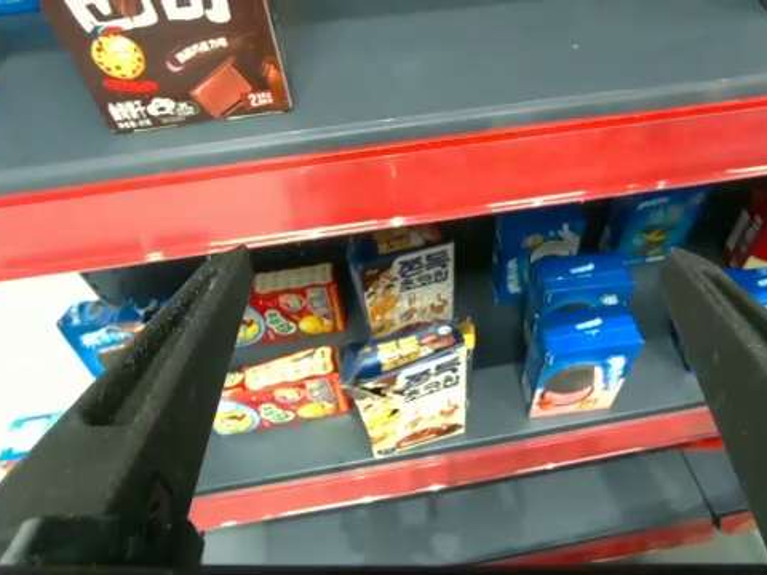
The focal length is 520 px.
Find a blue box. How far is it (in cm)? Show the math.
Pixel: (540, 232)
Edges: (494, 255), (577, 251)
Span in the image = √((577 - 494)² + (255 - 251)²) = 83 px
Real span ≈ 9.6 cm
Distance from the camera = focal length × real span / span in the image = 520 × 9.6 / 83 = 60.1 cm
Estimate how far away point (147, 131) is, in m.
0.244
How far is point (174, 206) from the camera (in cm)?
23.2
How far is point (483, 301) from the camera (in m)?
0.645
